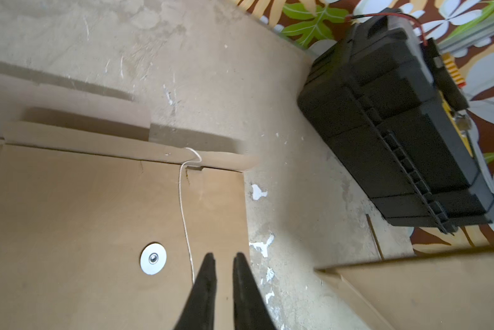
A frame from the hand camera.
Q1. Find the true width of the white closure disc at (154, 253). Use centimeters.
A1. To fit around the white closure disc at (154, 253), the fingers should spread 2.3 centimeters.

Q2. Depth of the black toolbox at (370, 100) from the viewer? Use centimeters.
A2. The black toolbox at (370, 100) sits 34.7 centimeters from the camera.

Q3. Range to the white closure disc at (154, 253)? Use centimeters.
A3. The range from the camera to the white closure disc at (154, 253) is 19.8 centimeters.

